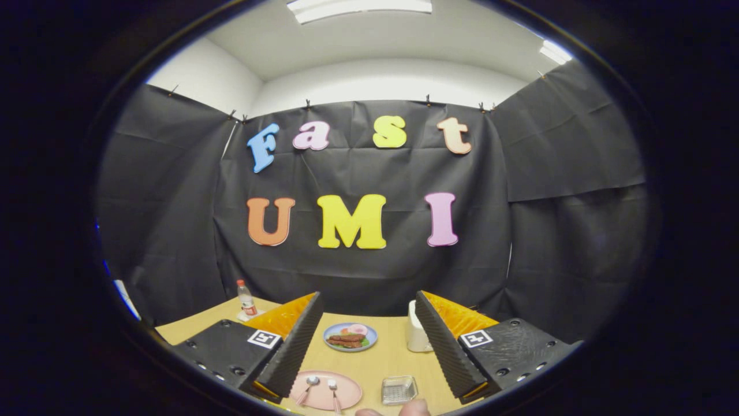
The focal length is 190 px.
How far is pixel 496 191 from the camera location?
31.36 inches

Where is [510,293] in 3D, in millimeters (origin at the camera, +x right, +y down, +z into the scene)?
(710, 491, 675)

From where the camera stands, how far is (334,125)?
2.954 feet

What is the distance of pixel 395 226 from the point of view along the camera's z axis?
0.838m

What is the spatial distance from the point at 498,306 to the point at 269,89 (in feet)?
8.499

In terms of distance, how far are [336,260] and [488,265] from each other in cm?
75.0

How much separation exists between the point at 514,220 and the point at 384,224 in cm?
67.9

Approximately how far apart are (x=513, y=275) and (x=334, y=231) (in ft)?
3.124

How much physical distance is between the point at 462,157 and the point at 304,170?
814 millimetres

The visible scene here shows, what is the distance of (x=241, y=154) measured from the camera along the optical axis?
89.6 cm

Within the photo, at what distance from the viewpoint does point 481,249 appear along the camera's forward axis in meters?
0.783

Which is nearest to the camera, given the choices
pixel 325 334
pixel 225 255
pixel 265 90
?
pixel 325 334

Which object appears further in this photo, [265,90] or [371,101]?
[265,90]

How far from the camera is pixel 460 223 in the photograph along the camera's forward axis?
816mm

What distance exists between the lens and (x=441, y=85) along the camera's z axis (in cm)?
98.1

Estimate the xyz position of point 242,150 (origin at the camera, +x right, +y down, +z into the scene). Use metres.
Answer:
(-0.843, -0.449, 0.901)

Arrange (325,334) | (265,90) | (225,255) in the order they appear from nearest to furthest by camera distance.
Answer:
(325,334)
(225,255)
(265,90)

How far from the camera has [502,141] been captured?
800mm

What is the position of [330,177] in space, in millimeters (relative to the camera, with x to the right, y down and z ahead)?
(-213, -188, 868)

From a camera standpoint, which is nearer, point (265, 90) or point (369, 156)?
point (369, 156)

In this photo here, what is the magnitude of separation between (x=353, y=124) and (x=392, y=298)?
1.032 meters

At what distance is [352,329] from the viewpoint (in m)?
0.565

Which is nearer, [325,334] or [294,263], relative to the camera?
[325,334]
